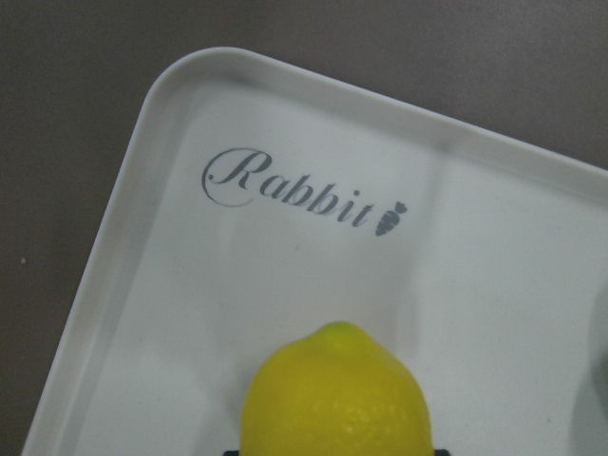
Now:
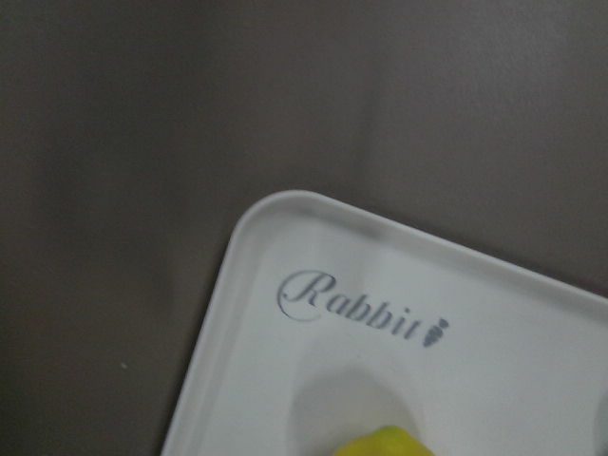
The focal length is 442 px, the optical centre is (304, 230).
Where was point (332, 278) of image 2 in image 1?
[267, 157]
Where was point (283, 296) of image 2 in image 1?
[209, 178]
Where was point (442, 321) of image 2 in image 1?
[398, 205]
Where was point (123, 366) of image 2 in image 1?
[25, 261]
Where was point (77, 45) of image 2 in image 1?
out of view
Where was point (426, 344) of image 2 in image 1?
[378, 232]
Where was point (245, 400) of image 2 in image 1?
[164, 299]
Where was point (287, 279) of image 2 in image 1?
[214, 158]
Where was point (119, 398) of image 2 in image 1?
[20, 298]
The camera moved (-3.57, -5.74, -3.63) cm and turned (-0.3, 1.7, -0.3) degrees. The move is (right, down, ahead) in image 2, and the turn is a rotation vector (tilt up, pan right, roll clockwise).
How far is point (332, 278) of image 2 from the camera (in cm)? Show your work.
In image 1: (267, 157)
Lens distortion: small
Corrected for the turn = (267, 157) rotated by (0.3, -1.7, 0.3) degrees = (254, 154)
Shift in y = 154 - 278 = -124 px
Pixels from centre = 154 - 230 = -76 px
Depth = (focal length * move down - pixels from centre * move ahead) / shift = (442 * (-5.74) - (-76) * (-3.63)) / (-124) = (-2537.08 - 275.88) / (-124) = -2812.96 / (-124) = 22.7 cm
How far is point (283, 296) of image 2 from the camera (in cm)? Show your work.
In image 1: (209, 178)
Lens distortion: small
Corrected for the turn = (209, 178) rotated by (0.3, -1.7, 0.3) degrees = (195, 175)
Shift in y = 175 - 296 = -121 px
Pixels from centre = 175 - 230 = -55 px
Depth = (focal length * move down - pixels from centre * move ahead) / shift = (442 * (-5.74) - (-55) * (-3.63)) / (-121) = (-2537.08 - 199.65) / (-121) = -2736.73 / (-121) = 22.6 cm
